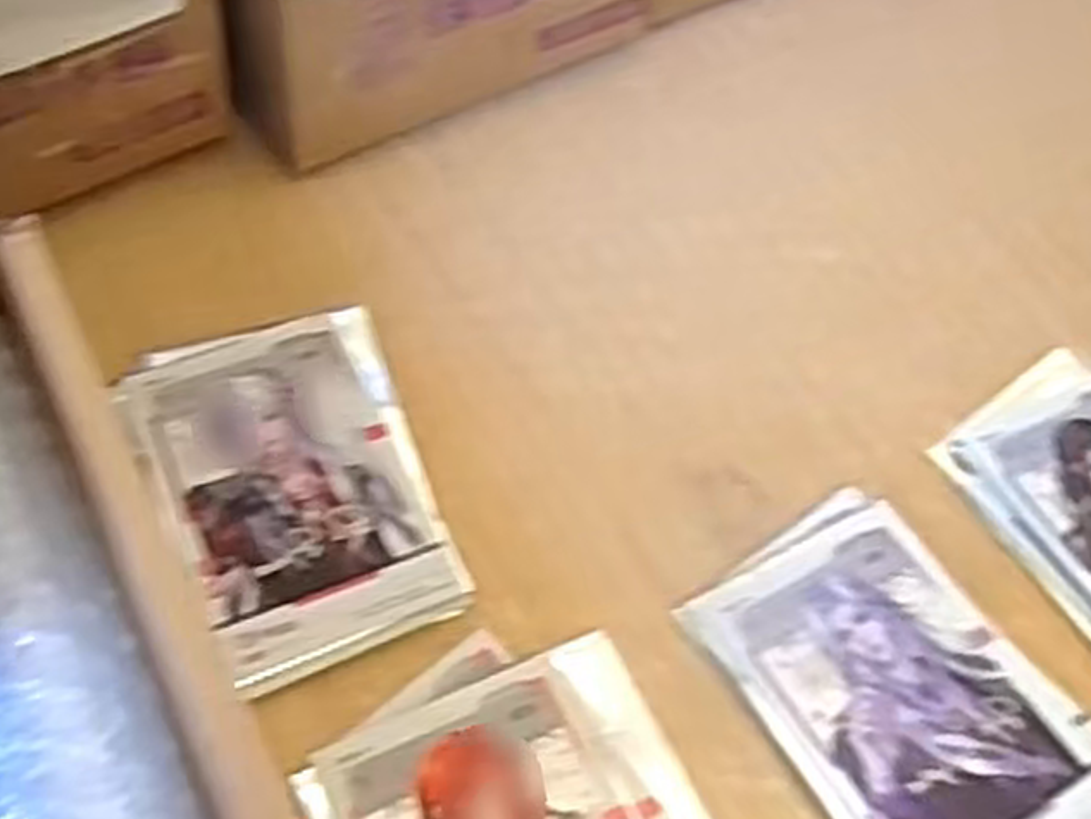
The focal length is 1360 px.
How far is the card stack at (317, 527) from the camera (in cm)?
37.5
